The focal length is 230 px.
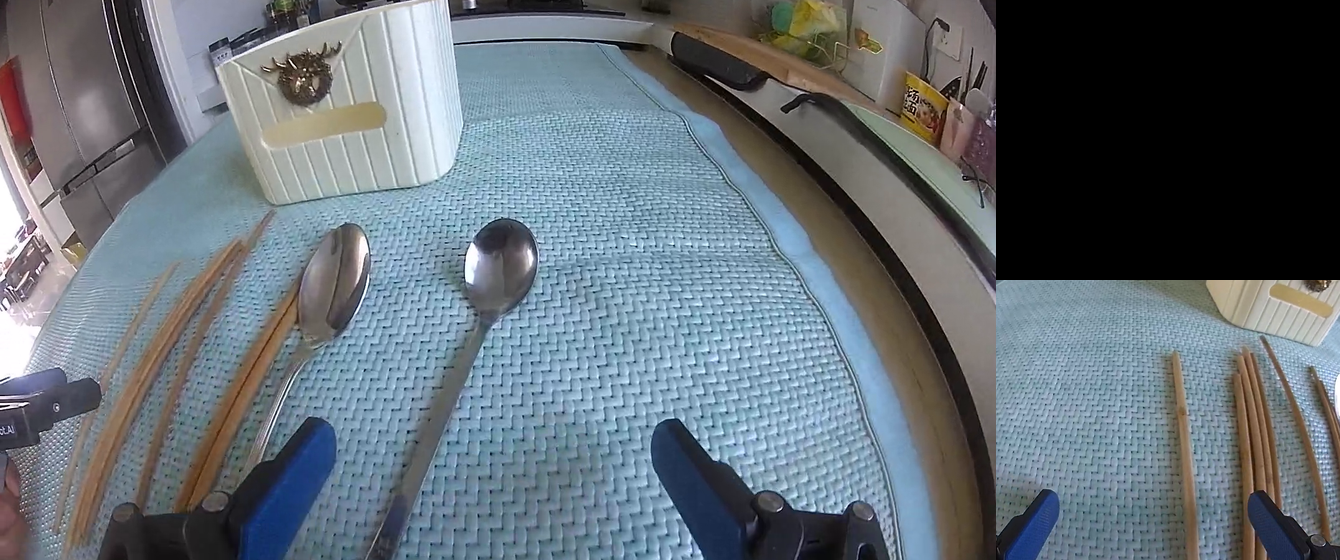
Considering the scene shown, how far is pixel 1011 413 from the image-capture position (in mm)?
133

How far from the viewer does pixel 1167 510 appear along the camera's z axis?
0.118 m

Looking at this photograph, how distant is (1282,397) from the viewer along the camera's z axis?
0.181 metres

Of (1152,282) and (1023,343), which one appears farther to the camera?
(1152,282)

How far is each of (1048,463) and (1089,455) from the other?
0.027 metres

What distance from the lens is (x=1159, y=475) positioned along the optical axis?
0.424 feet

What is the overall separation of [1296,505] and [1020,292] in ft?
1.260

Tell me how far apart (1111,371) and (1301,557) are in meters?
0.166

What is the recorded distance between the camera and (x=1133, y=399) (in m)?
0.156

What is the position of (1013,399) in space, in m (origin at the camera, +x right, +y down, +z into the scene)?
(-0.115, -0.017, 0.140)

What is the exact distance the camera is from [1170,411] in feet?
0.507

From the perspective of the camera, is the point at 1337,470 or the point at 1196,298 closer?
the point at 1337,470

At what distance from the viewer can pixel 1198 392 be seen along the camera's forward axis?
168 millimetres

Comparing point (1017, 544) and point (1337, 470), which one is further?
point (1337, 470)

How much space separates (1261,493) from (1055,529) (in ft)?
0.362

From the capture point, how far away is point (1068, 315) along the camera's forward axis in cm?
20.2

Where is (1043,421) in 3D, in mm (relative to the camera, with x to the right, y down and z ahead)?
(-83, 0, 135)

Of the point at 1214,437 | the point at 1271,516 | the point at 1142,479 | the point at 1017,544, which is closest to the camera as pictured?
the point at 1017,544

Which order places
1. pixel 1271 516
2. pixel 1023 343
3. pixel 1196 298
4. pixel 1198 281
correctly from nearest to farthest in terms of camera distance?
pixel 1271 516 → pixel 1023 343 → pixel 1196 298 → pixel 1198 281

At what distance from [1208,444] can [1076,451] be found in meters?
0.083

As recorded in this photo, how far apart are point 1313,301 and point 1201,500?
238 mm

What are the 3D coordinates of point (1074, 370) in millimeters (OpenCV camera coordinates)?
(-72, -40, 163)

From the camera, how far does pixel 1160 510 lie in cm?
11.8
